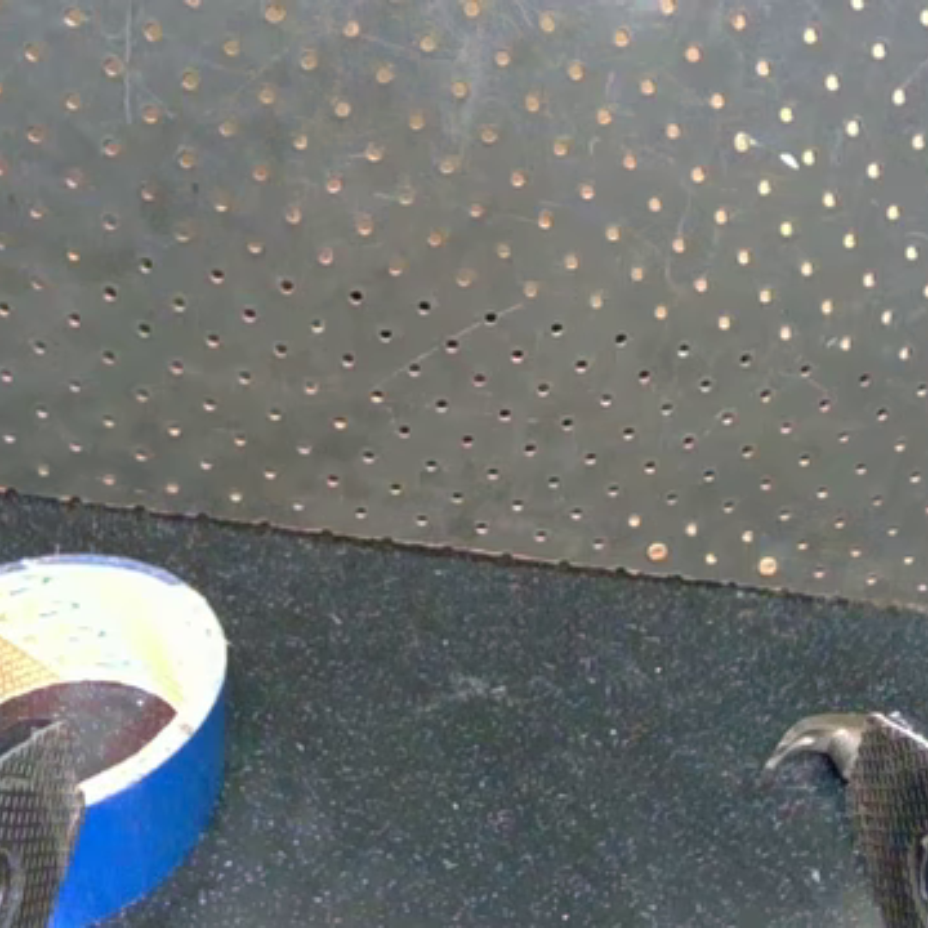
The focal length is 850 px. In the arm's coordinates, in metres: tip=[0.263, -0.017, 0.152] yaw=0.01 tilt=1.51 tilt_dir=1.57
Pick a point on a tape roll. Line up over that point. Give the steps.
Tape roll: at (73, 632)
Spot straight below the gripper: below the picture
Error right in the picture ≈ -0.103 m
Error up in the picture ≈ 0.119 m
Picture right, in the arm's axes = (cos(yaw), sin(yaw)) = (cos(0.01), sin(0.01)) = (1.000, 0.010)
Picture up, in the arm's axes = (-sin(yaw), cos(yaw)) = (-0.010, 1.000)
Move = error right · picture right + error up · picture up = -0.103 · (1.000, 0.010) + 0.119 · (-0.010, 1.000) = (-0.104, 0.118) m
New position = tip + move = (0.263, -0.017) + (-0.104, 0.118) = (0.159, 0.101) m
Distance to move = √((-0.104)² + 0.118²) = 0.157 m
Lined up already (within 0.02 m)? 0.157 ≥ 0.02, so no
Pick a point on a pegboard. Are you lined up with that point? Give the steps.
Pegboard: at (772, 295)
Spot straight below the gripper: below the picture
Error right in the picture ≈ 0.116 m
Error up in the picture ≈ 0.247 m
Picture right, in the arm's axes = (cos(yaw), sin(yaw)) = (cos(0.01), sin(0.01)) = (1.000, 0.010)
Picture up, in the arm's axes = (-sin(yaw), cos(yaw)) = (-0.010, 1.000)
Move = error right · picture right + error up · picture up = 0.116 · (1.000, 0.010) + 0.247 · (-0.010, 1.000) = (0.114, 0.248) m
New position = tip + move = (0.263, -0.017) + (0.114, 0.248) = (0.377, 0.231) m
Distance to move = √(0.114² + 0.248²) = 0.273 m
Lined up (within 0.02 m)? 0.273 ≥ 0.02, so no
